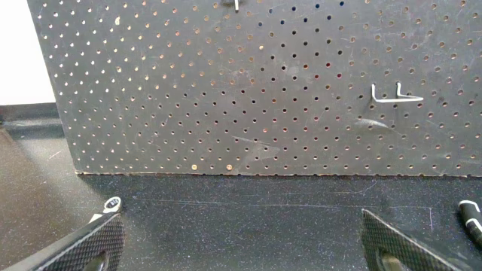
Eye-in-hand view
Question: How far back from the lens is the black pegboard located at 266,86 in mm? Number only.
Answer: 303

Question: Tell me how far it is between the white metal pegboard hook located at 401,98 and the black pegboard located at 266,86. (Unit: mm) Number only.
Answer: 155

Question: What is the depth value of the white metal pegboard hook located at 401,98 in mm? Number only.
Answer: 280

